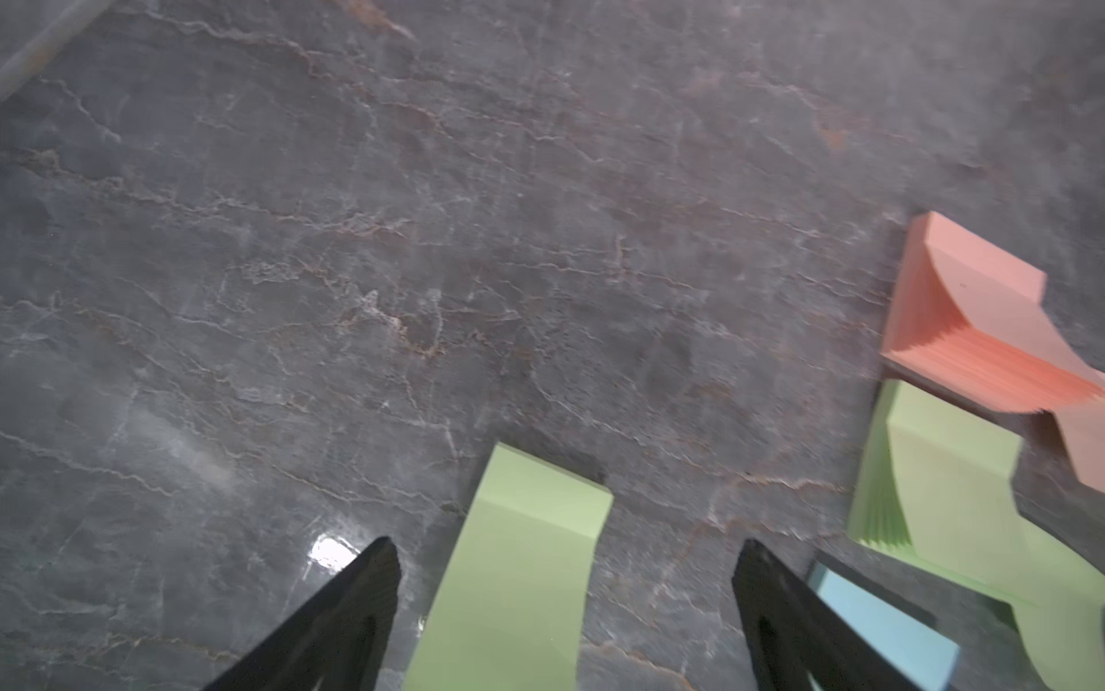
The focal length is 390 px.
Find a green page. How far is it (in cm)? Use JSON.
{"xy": [500, 637], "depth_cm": 12.2}
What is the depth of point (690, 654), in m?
0.16
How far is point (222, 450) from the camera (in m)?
0.14
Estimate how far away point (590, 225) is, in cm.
17.4
